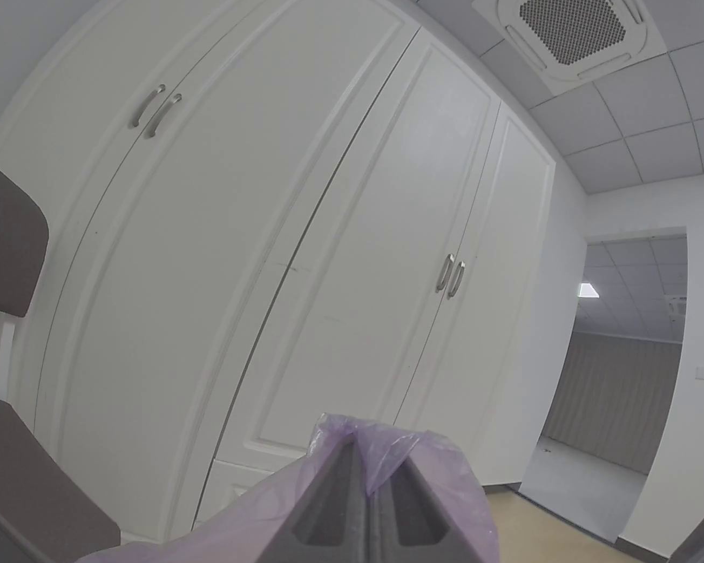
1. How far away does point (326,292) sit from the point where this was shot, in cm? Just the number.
60.0
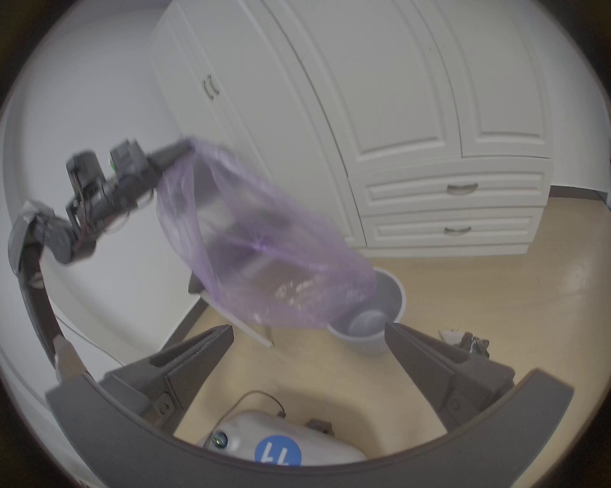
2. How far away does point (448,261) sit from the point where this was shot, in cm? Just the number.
59.1
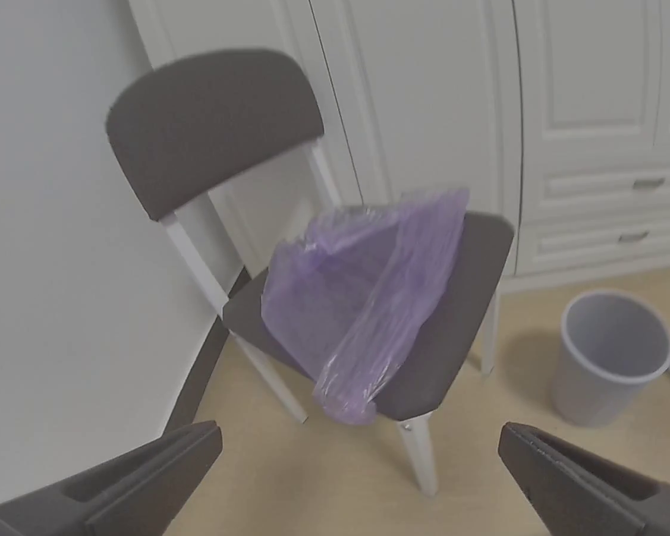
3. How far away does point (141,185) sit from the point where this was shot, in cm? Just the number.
37.6
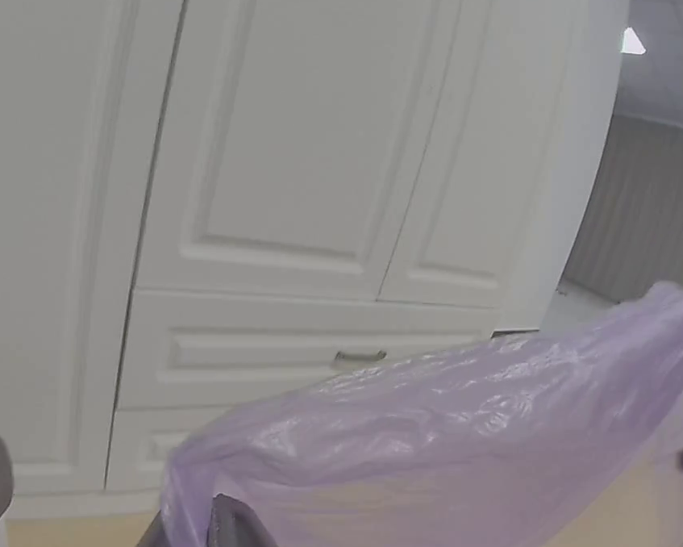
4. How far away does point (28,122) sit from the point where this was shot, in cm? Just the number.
31.5
